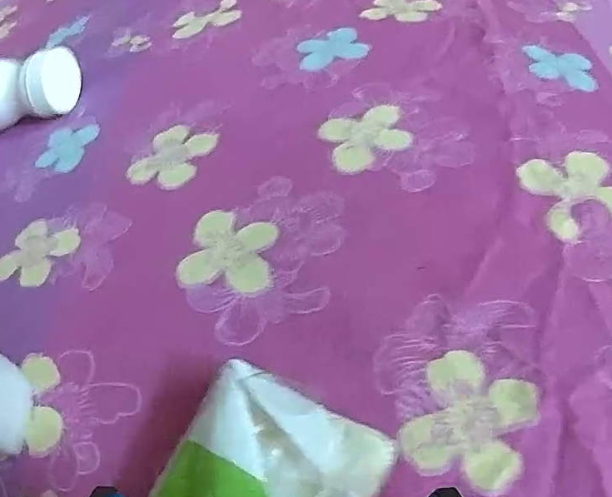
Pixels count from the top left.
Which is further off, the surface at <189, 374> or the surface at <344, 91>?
the surface at <344, 91>
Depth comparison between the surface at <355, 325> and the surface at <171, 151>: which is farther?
the surface at <171, 151>
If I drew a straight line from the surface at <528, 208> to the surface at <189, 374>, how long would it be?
5.1 inches
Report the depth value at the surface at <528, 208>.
6.8 inches
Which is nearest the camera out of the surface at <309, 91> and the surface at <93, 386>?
the surface at <93, 386>
